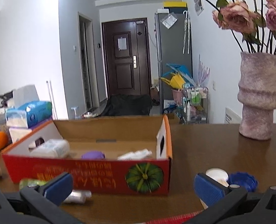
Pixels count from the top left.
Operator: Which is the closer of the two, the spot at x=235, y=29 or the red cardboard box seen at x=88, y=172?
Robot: Looking at the spot at x=235, y=29 and the red cardboard box seen at x=88, y=172, what sits nearer the lens is the red cardboard box seen at x=88, y=172.
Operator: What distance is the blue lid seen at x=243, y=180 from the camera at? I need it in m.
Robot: In this image, the depth of the blue lid seen at x=243, y=180 is roughly 0.26 m.
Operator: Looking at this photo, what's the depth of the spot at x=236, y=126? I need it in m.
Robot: The distance between the lens and the spot at x=236, y=126 is 0.55 m.
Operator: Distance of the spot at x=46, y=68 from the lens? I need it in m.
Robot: The spot at x=46, y=68 is at a depth of 2.62 m.
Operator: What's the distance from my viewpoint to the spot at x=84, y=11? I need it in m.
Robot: The photo places the spot at x=84, y=11 at a depth of 3.44 m.
